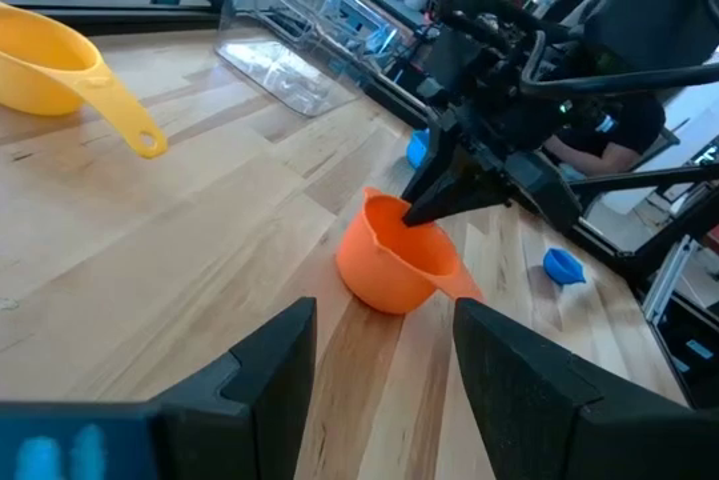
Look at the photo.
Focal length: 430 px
**Question:** Suppose a toss meant for the orange cup located at (397,259) hit the handle located at (96,84) instead. Did it go wide to the left or right of the target, as seen by the camera?
**Answer:** left

**Question:** If a spotlight sweeping sideways lit the handle located at (96,84) first and then the orange cup located at (397,259), which way was it moving, left or right?
**Answer:** right

